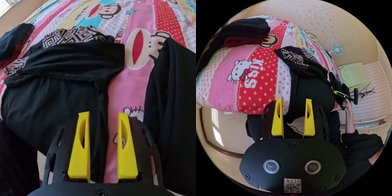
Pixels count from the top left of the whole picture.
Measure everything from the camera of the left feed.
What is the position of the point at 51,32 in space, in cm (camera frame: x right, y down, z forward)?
(-22.3, -32.4, 41.3)

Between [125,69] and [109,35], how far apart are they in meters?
0.172

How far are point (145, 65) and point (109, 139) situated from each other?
0.639 feet

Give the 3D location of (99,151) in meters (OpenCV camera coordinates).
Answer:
(0.003, 0.098, 0.169)

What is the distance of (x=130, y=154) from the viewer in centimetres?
6.4

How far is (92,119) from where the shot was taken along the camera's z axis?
20.2 centimetres

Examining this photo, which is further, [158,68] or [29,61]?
[29,61]

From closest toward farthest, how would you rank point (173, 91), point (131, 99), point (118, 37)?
point (173, 91), point (131, 99), point (118, 37)

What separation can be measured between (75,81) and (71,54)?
91mm

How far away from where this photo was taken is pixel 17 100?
0.270 meters

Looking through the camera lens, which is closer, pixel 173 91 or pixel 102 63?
pixel 173 91

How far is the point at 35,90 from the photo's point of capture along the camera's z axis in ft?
0.866

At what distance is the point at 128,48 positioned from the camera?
0.274 m

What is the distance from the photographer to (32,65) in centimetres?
30.4

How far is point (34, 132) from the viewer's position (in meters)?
0.220

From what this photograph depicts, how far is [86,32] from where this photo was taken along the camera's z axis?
1.091 ft

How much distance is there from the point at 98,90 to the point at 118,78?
0.183ft
